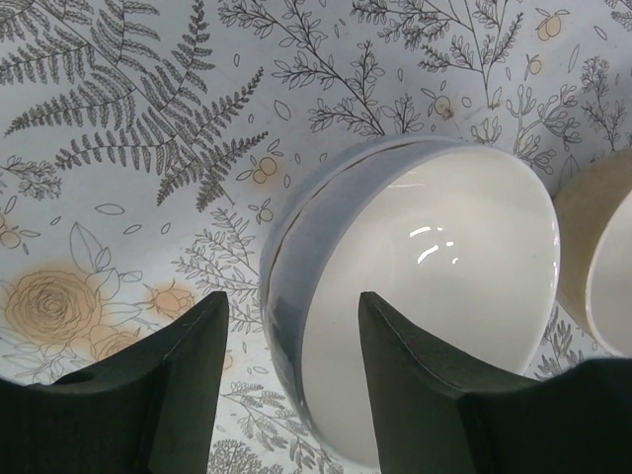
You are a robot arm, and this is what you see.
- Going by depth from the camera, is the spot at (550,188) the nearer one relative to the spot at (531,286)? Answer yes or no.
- No
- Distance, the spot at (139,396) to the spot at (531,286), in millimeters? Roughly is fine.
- 170 mm
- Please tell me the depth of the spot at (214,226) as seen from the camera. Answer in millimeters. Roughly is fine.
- 208 mm
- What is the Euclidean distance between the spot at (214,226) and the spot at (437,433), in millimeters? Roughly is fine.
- 162 mm
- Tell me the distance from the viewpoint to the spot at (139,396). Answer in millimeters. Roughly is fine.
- 64 mm
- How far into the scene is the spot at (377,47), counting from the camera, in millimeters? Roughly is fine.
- 201 mm
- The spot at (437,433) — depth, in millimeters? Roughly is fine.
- 65 mm
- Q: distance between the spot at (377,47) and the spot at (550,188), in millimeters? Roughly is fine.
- 132 mm
